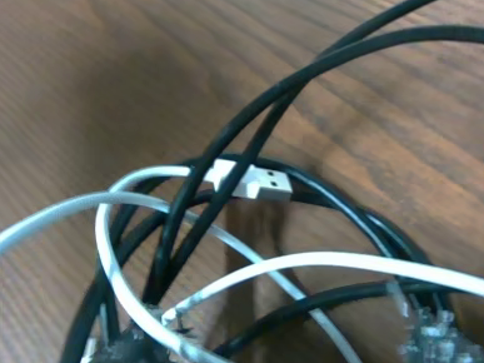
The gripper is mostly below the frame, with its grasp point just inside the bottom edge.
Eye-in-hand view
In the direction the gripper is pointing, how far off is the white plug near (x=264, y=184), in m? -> 0.052 m.
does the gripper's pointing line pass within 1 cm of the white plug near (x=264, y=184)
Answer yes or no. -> No.
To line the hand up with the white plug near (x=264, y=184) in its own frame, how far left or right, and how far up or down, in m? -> Left by 0.005 m; up by 0.023 m.
